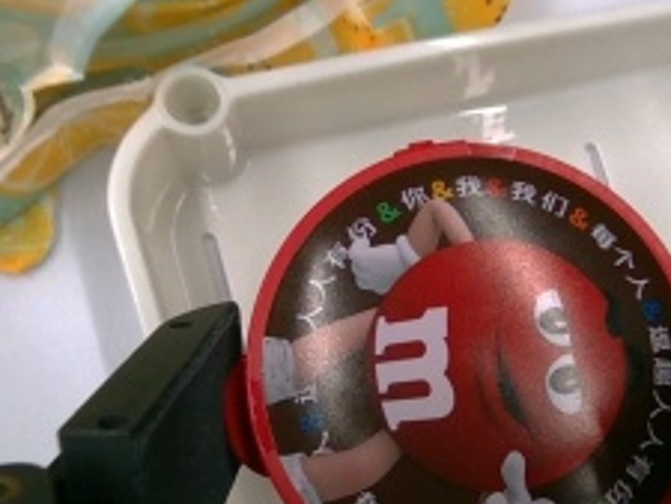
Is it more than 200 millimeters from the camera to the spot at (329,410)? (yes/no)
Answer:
no
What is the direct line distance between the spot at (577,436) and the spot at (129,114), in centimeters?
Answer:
Close to 13.4 centimeters.
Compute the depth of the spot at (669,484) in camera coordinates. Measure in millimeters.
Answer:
Looks like 80 millimeters.
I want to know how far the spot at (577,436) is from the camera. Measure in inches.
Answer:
3.2 inches or so.
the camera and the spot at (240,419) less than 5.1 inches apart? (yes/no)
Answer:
yes
